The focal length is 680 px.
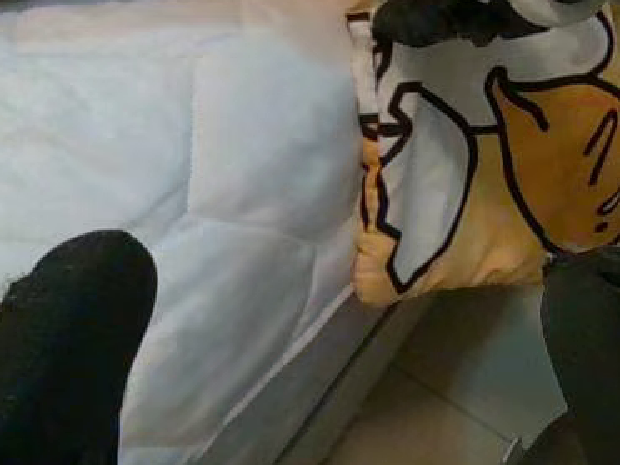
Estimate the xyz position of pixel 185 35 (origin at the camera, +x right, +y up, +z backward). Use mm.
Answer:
(-67, 107, -364)

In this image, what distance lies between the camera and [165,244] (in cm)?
31.7

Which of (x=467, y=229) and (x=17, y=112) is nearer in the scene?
(x=17, y=112)

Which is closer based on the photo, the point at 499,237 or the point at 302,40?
the point at 302,40

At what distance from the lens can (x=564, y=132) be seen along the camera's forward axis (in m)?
0.425

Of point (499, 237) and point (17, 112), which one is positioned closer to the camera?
point (17, 112)

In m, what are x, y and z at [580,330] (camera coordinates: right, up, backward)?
(0.036, -0.013, -0.091)

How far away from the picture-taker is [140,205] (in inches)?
12.48

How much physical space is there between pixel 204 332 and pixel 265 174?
0.288 ft

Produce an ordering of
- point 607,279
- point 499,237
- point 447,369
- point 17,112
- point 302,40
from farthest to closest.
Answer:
point 447,369
point 499,237
point 302,40
point 17,112
point 607,279

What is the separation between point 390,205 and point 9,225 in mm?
207

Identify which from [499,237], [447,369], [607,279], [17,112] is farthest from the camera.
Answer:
[447,369]

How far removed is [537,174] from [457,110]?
7.3 centimetres

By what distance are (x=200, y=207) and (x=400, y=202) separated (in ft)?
0.416

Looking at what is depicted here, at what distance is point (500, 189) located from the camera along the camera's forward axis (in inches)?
17.00

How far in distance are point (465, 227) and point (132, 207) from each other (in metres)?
0.219

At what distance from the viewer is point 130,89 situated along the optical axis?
1.118 feet

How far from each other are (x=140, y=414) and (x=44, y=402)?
0.826 ft

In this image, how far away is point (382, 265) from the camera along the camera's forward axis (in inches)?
15.86

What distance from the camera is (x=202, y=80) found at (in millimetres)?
355

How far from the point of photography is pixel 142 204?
12.51 inches

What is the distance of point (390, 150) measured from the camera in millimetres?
387

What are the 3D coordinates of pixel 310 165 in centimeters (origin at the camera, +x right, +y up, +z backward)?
(0.0, 3.6, -37.2)
